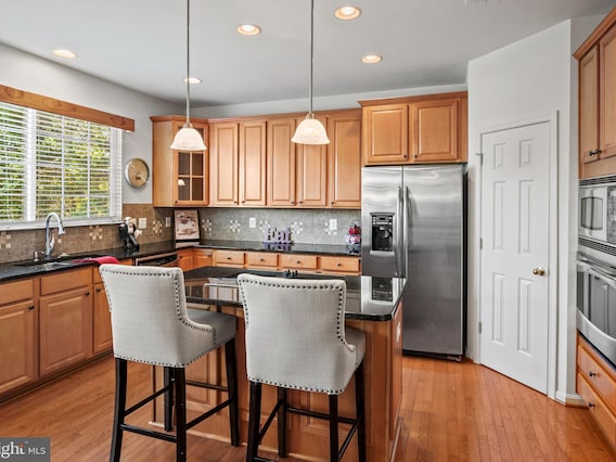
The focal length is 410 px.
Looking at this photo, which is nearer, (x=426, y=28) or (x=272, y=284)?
(x=272, y=284)

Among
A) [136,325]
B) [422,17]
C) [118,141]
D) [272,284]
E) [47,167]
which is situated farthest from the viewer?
[118,141]

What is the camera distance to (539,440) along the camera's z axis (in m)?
2.36

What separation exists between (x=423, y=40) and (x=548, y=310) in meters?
2.26

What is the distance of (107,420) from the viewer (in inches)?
105

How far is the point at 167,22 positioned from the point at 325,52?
4.12 ft

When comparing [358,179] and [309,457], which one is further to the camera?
[358,179]

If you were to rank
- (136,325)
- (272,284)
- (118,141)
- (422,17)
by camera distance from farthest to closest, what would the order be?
(118,141)
(422,17)
(136,325)
(272,284)

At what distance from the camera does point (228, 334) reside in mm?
2202

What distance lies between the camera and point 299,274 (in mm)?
2671

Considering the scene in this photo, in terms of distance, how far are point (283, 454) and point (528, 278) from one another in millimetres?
2203

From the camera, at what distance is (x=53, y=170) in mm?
3867

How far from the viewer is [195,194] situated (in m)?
5.04

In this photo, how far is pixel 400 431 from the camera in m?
2.51

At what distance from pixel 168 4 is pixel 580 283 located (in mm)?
3260

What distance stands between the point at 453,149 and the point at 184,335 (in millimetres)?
2966

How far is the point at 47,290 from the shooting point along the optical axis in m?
3.14

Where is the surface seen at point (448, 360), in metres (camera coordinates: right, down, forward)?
(1.29, 1.19, 3.69)

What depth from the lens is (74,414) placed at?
108 inches

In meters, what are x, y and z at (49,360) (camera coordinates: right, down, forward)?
(-1.97, 0.99, 3.18)

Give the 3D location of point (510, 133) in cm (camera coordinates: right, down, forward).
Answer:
(163, -78, 322)

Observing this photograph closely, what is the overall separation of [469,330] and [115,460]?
2.94 m
